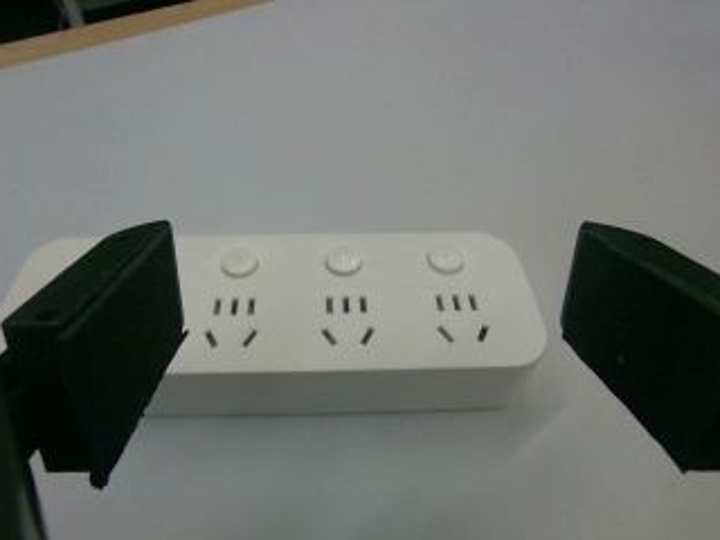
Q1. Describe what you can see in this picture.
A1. A white power strip with rounded corners lies across the view, with round buttons above its visible groups of sockets. Two dark gripper jaws reach in from the left and right, and the left one hides part of the strip.

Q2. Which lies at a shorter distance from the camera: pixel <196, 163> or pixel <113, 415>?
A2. Pixel <113, 415>.

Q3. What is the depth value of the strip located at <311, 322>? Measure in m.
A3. ~0.180 m.

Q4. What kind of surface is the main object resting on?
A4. It rests on a plain, smooth, pale grey surface.

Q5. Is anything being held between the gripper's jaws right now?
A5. No, the jaws are open and don't appear to be holding anything.

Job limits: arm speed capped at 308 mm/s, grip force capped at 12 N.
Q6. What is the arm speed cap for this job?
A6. 308 mm/s

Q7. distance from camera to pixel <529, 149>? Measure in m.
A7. ~0.319 m.

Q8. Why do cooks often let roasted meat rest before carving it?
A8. Resting helps the meat keep more of its juices when it is cut.

